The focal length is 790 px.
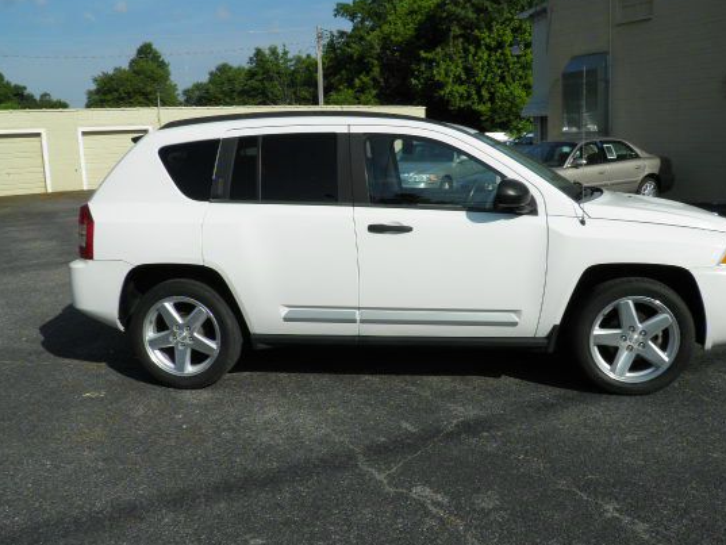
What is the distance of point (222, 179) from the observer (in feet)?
17.2

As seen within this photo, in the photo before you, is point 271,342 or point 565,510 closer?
point 565,510

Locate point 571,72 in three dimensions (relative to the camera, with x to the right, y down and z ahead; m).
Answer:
(5.64, -5.41, 21.32)

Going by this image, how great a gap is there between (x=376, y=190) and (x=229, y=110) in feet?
99.1

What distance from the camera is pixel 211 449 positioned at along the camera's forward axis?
4.33 m

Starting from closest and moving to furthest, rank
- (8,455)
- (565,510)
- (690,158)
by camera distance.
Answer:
(565,510), (8,455), (690,158)

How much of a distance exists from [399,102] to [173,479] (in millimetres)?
58535

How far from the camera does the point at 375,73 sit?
60329 mm

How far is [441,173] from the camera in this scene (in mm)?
5037

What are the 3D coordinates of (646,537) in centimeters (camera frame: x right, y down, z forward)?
(119, 111, 325)

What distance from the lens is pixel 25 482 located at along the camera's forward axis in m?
3.99

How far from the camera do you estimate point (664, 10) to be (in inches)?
728

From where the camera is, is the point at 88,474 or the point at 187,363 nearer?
the point at 88,474

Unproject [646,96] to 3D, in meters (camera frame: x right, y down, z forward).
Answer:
(6.94, -4.29, 19.19)

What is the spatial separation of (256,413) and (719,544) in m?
2.74

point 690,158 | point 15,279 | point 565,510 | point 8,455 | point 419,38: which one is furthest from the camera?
point 419,38

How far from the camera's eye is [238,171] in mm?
5242

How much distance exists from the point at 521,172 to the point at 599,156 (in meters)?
11.3

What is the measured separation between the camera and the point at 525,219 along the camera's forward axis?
16.1 ft

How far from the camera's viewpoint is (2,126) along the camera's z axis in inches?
1208

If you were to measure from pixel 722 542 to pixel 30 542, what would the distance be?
291cm

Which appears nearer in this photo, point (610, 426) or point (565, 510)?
point (565, 510)

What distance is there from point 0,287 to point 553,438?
7717 mm
